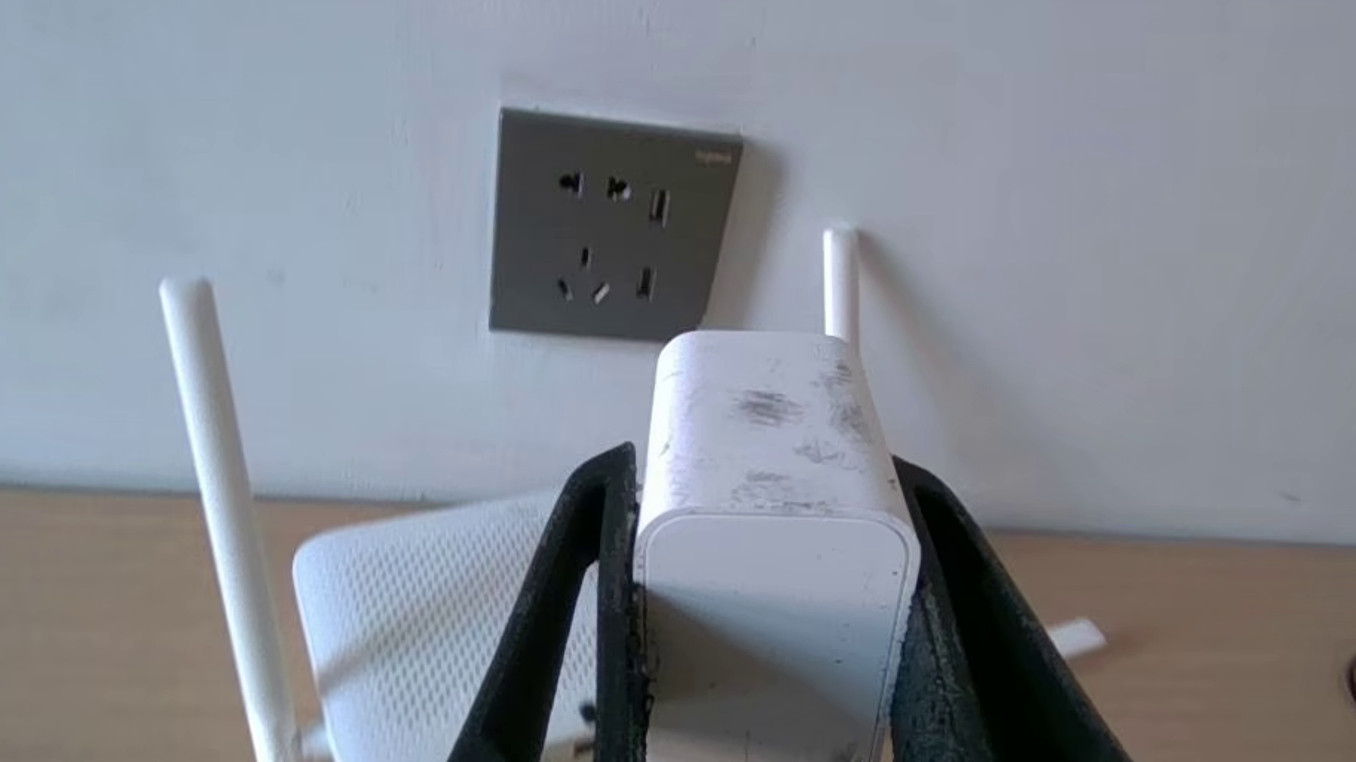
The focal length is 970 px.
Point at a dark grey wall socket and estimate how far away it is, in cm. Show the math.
Location: (615, 187)
Edge pixels: (495, 218), (722, 236)
Span in pixels = sqrt((722 - 495)**2 + (236 - 218)**2) = 228 px
Actual span ~ 8.5 cm
Depth = focal length * actual span / span in pixels = 970 * 8.5 / 228 = 36.2 cm
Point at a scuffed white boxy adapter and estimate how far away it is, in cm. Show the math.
Location: (780, 554)
Edge pixels: (643, 602), (909, 602)
Span in pixels = 909 - 643 = 266 px
Actual span ~ 2.8 cm
Depth = focal length * actual span / span in pixels = 970 * 2.8 / 266 = 10.2 cm
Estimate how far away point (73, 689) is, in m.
0.342
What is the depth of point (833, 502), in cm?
9.9
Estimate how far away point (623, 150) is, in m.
0.339
